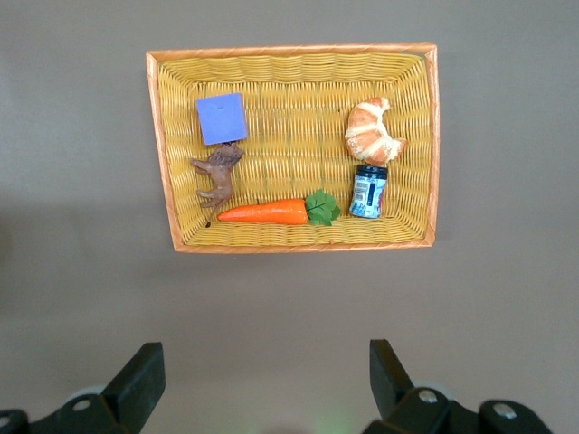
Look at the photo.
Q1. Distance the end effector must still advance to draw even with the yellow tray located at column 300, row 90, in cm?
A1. 39.5 cm.

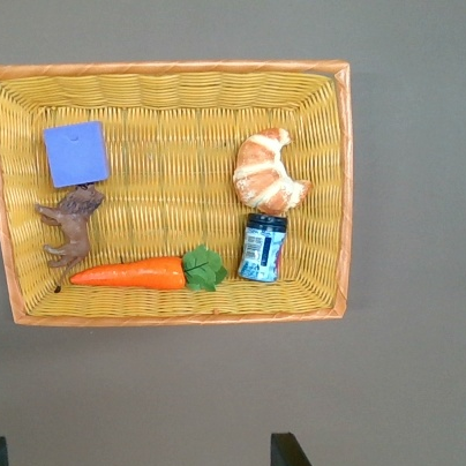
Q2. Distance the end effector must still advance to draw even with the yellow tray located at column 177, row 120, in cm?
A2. 39.5 cm.

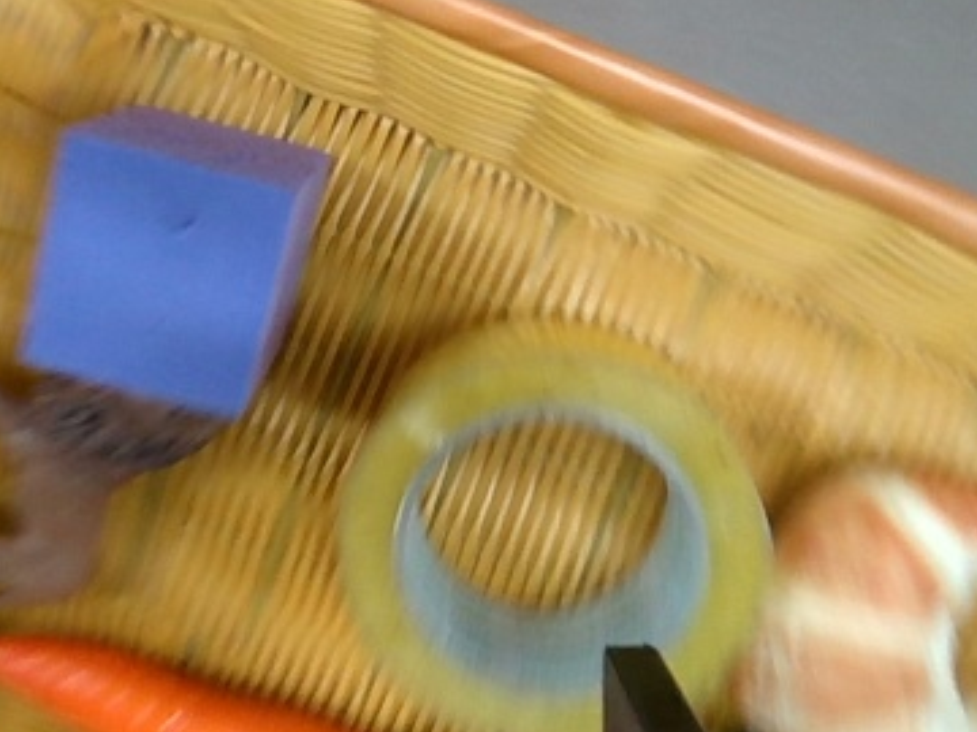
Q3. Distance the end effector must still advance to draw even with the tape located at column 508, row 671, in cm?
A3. 12.4 cm.

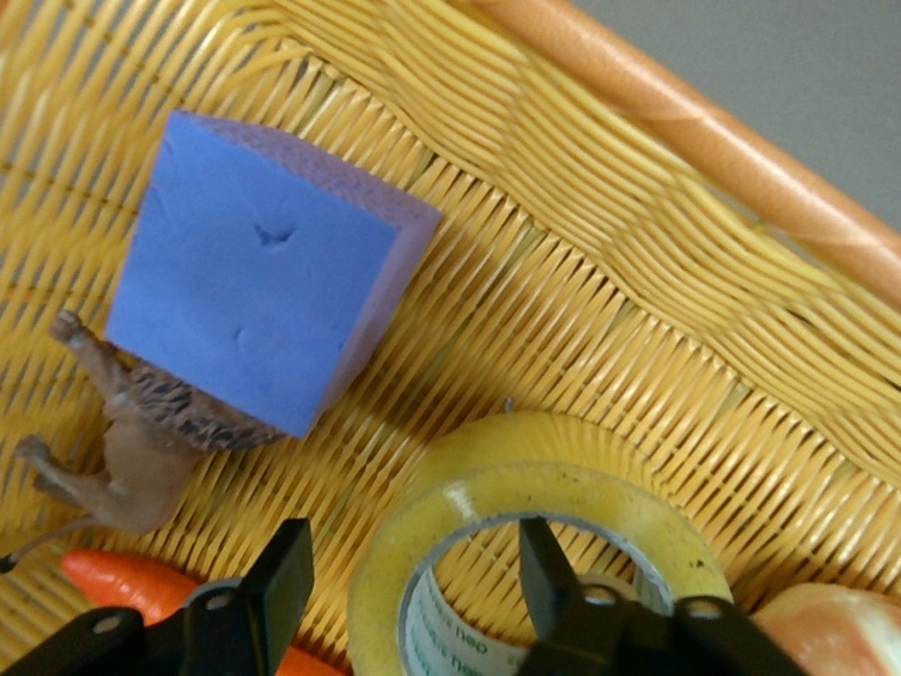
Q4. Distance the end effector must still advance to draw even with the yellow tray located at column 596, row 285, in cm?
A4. 2.4 cm.

